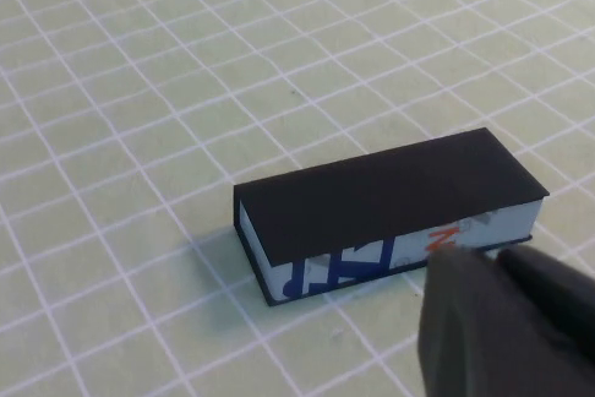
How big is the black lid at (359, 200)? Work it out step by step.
Real size ~ 16.3 cm
Edge pixels: (253, 226), (519, 163)
Apparent size = sqrt((519 - 253)**2 + (226 - 163)**2) = 273 px
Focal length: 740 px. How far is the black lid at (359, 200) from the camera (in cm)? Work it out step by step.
Distance from the camera = focal length * real size / apparent size = 740 * 16.3 / 273 = 44.2 cm
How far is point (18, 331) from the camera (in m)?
0.421
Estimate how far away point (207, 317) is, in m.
0.420
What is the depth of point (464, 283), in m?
0.096
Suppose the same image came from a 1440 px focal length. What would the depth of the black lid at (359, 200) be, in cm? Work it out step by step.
Distance from the camera = focal length * real size / apparent size = 1440 * 16.3 / 273 = 86.0 cm
